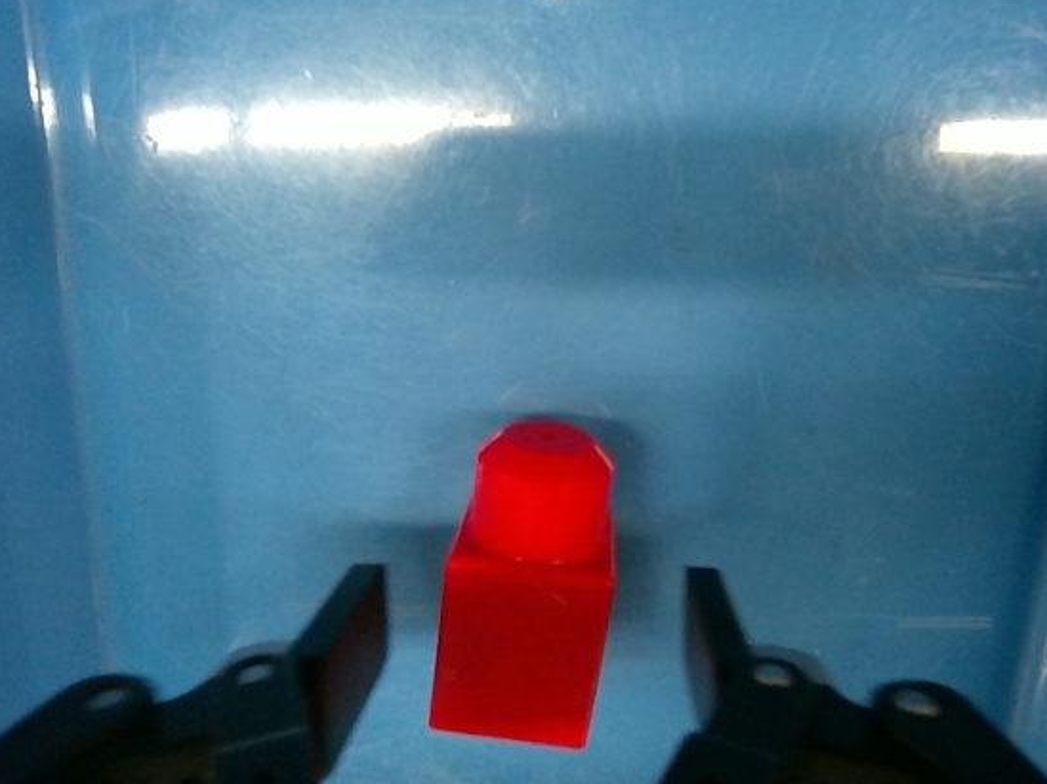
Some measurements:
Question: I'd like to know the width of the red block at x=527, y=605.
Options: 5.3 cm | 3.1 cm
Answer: 3.1 cm

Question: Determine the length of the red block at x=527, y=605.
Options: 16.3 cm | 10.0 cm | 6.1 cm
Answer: 6.1 cm

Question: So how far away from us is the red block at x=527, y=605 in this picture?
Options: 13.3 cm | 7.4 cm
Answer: 13.3 cm

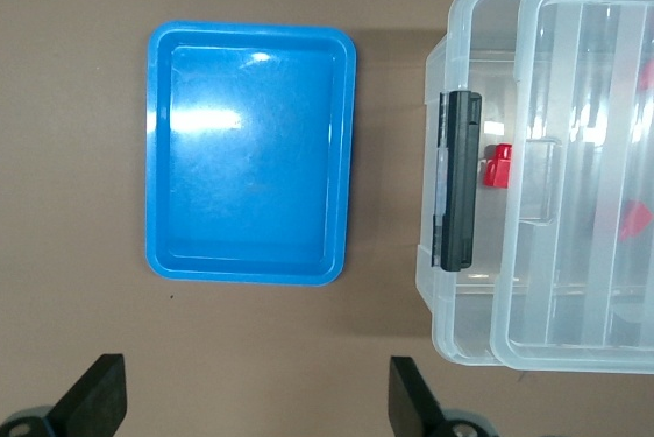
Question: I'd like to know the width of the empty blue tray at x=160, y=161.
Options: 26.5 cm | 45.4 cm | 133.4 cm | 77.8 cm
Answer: 26.5 cm

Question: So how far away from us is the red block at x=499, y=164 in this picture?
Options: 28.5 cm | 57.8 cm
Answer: 57.8 cm

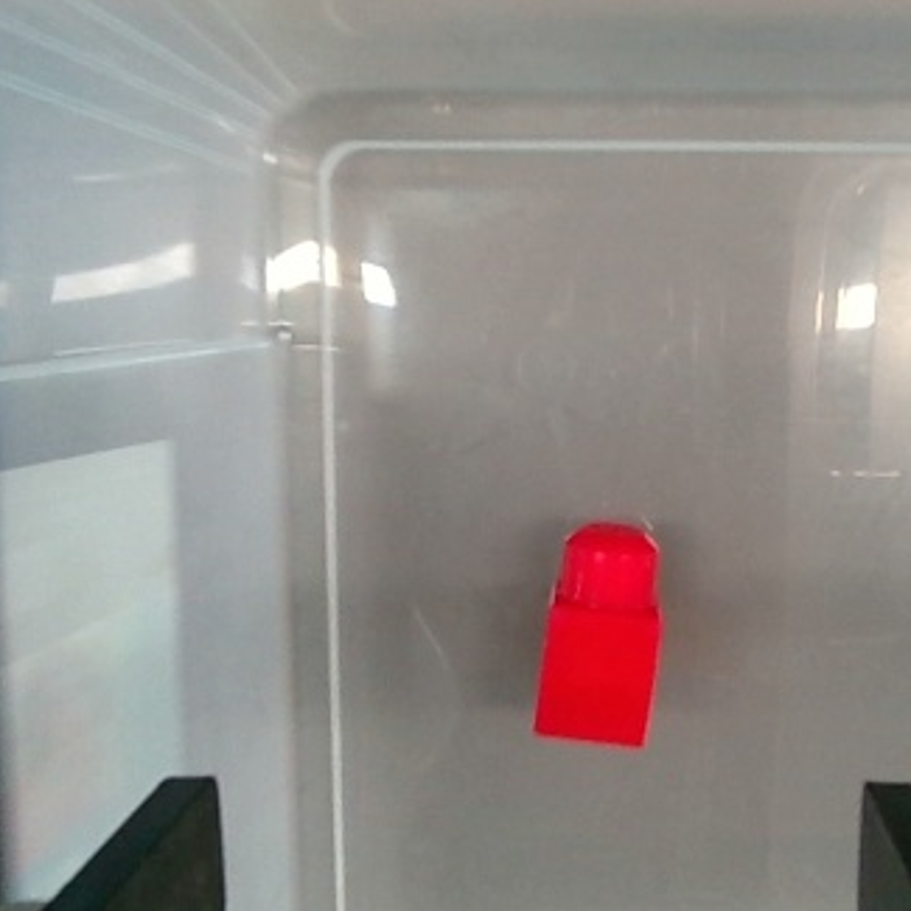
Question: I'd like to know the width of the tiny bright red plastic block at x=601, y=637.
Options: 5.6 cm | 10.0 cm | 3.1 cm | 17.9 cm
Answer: 3.1 cm

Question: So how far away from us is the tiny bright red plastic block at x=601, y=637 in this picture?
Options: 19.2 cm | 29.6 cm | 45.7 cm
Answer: 29.6 cm

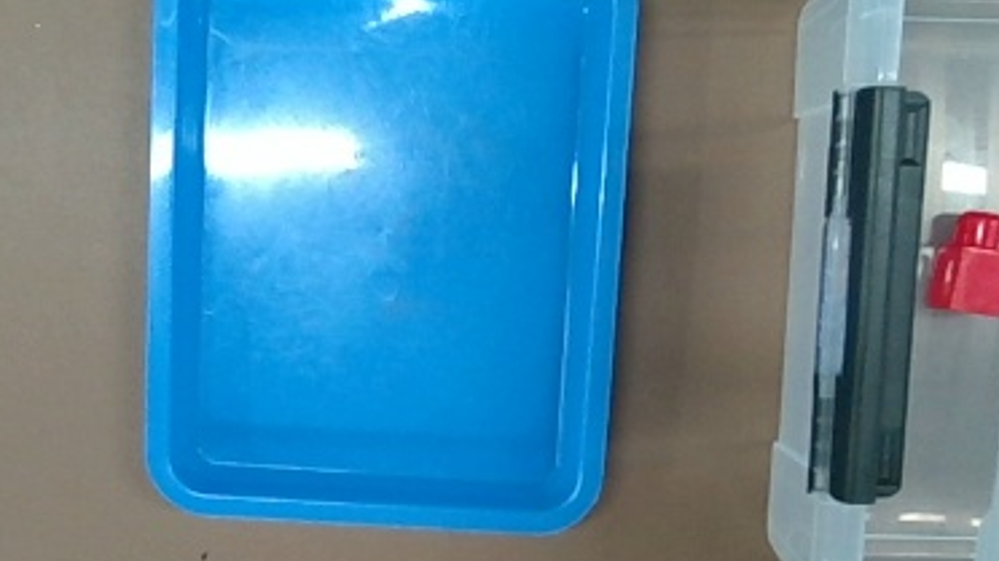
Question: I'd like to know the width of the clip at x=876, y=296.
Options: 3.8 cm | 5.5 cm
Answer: 3.8 cm

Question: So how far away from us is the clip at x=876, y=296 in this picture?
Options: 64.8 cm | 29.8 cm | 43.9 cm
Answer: 43.9 cm

